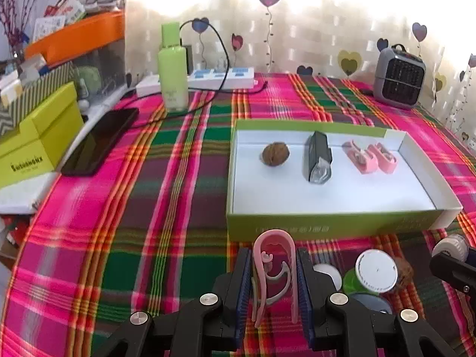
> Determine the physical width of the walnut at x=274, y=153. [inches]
1.2 inches
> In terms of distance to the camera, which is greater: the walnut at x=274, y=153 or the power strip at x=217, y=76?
the power strip
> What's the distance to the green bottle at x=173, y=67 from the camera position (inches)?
11.7 inches
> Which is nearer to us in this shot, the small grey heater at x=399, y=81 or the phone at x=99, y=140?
the phone
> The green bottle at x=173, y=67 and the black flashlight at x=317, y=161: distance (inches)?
10.5 inches
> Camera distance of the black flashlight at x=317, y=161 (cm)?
22.6 centimeters
